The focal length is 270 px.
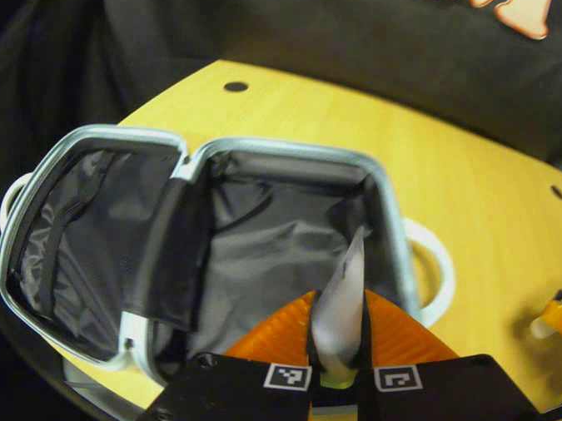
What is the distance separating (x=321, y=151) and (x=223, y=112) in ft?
0.834

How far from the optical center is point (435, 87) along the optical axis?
18.03 inches

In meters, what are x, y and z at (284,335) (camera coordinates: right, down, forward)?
(-0.002, 0.058, 0.098)

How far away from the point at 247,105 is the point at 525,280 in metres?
0.614

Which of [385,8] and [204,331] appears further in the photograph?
[385,8]

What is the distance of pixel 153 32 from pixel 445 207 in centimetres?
86.5

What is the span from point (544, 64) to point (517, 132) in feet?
0.765

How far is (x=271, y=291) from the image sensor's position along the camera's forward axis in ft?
0.857

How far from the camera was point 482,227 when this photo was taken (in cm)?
33.9

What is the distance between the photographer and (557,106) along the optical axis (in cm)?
33.1

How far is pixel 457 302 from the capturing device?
26.4 centimetres

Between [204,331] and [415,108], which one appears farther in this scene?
[415,108]

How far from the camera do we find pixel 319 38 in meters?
0.459

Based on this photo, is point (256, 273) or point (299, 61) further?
point (299, 61)

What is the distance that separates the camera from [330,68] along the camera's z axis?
52.0 centimetres

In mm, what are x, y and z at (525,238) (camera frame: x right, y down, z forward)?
(426, 73, 325)

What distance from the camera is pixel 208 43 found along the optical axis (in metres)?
0.554

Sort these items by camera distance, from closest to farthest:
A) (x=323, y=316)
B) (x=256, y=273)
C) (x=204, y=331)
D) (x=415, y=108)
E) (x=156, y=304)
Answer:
(x=323, y=316), (x=156, y=304), (x=204, y=331), (x=256, y=273), (x=415, y=108)

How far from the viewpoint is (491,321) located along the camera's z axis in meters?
0.241

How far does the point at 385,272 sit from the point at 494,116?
0.565m

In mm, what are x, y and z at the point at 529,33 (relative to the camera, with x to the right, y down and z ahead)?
(485, -418, 239)

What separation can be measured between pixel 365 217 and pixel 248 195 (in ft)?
0.480

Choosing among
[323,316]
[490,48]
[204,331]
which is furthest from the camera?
[490,48]
